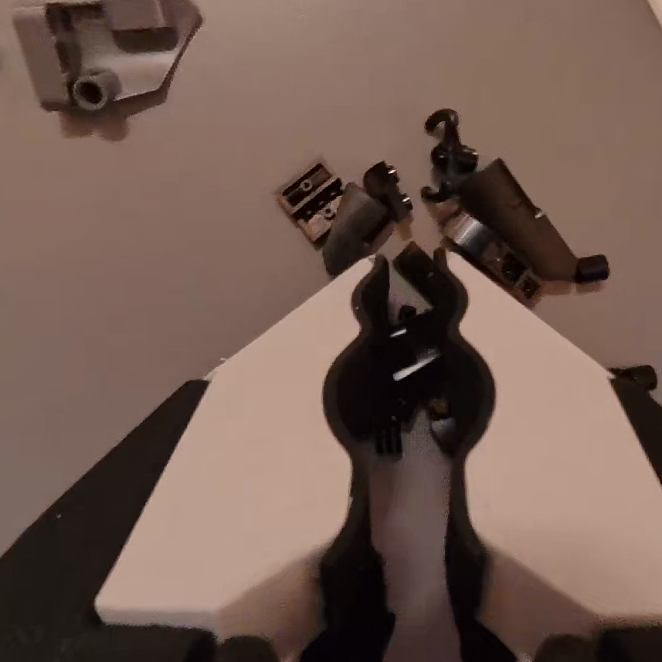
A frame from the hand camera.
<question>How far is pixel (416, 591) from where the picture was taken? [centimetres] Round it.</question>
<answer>18cm</answer>
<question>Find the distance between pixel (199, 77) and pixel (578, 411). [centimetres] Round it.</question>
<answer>13cm</answer>
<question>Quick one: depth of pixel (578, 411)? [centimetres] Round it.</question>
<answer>8cm</answer>
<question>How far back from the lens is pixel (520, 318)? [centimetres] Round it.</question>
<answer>11cm</answer>
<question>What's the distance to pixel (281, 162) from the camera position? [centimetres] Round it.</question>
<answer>17cm</answer>
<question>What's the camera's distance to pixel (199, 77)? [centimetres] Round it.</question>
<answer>16cm</answer>
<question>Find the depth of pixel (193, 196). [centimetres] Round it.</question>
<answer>17cm</answer>
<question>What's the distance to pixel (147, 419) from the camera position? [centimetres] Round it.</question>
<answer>9cm</answer>
